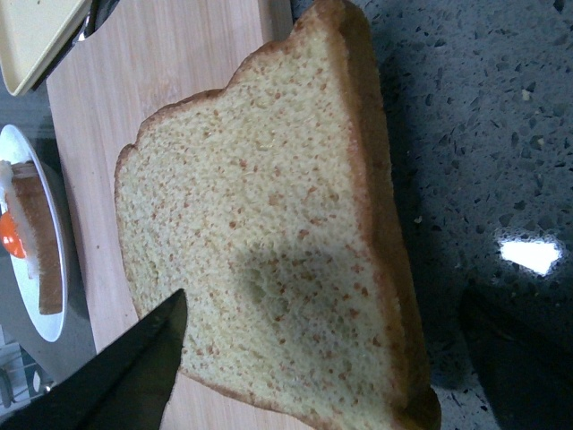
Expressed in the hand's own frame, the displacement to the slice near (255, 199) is 1.7 cm left, 2.2 cm up and 1.9 cm forward.
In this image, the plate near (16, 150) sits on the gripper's left.
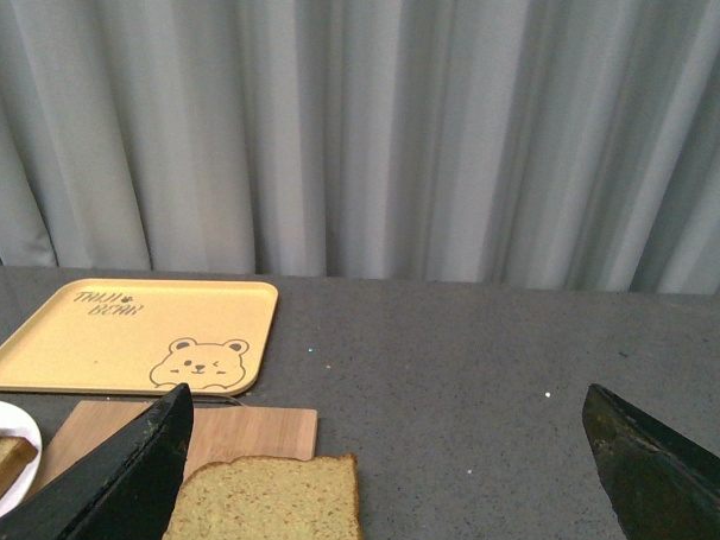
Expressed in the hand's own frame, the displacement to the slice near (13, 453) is 27.5 cm left, 23.7 cm down and 18.7 cm forward.
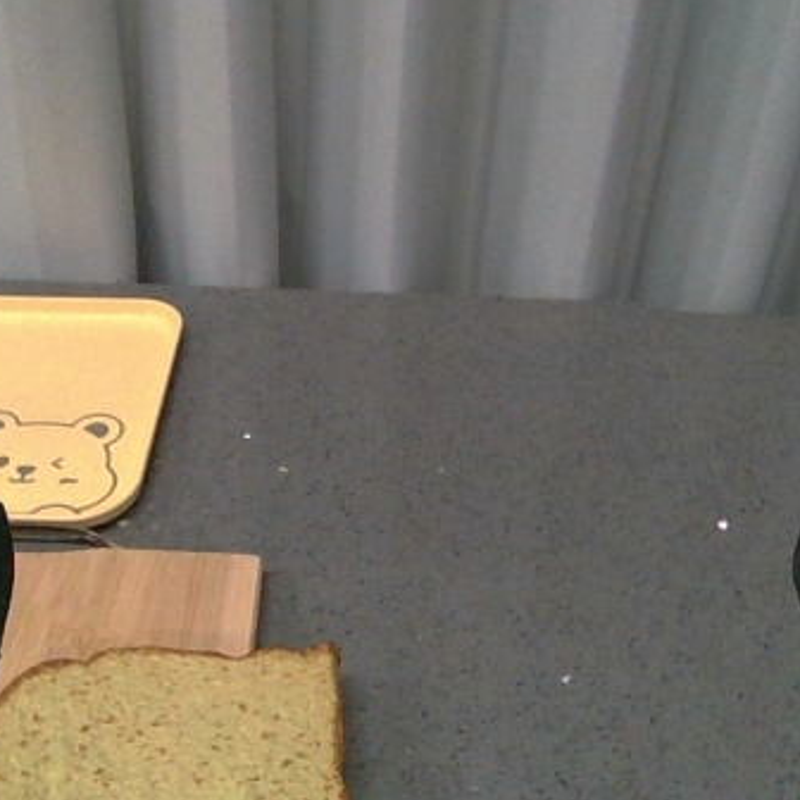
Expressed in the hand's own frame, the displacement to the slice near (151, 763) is 6.7 cm left, 25.3 cm down and 14.7 cm forward.
